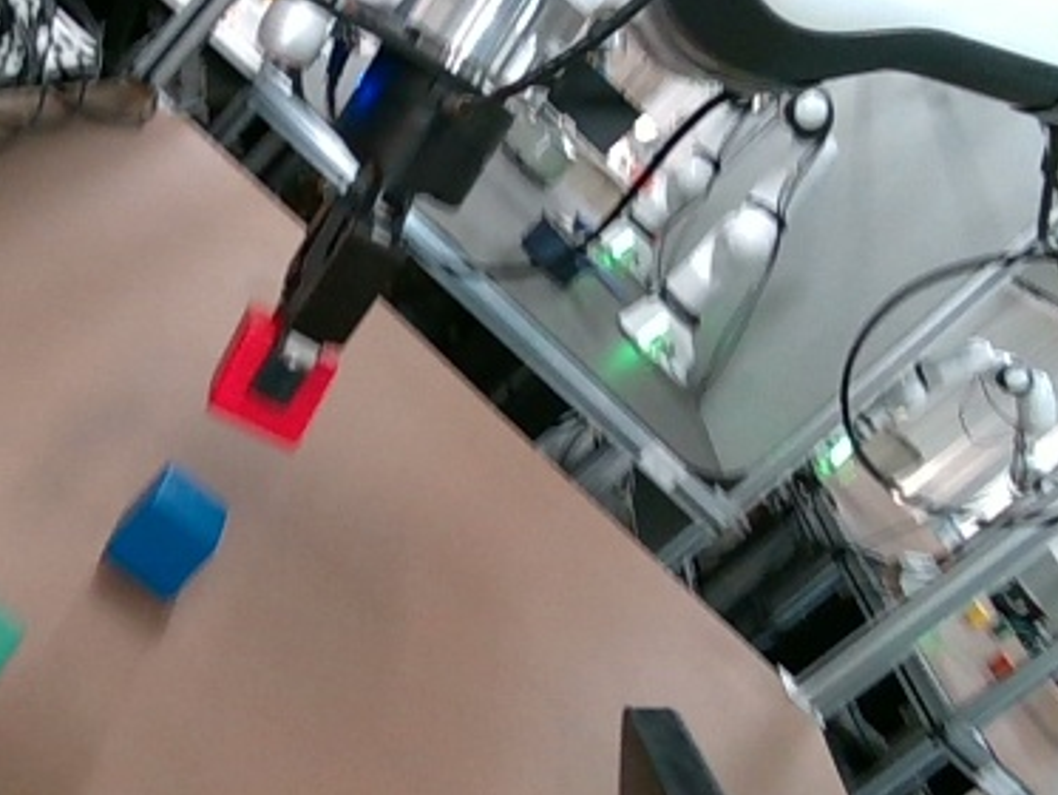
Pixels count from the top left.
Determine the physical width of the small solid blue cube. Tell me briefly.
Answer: About 6.6 centimeters, judging by the image.
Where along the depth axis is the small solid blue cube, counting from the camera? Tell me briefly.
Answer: Estimated at 64.2 centimeters.
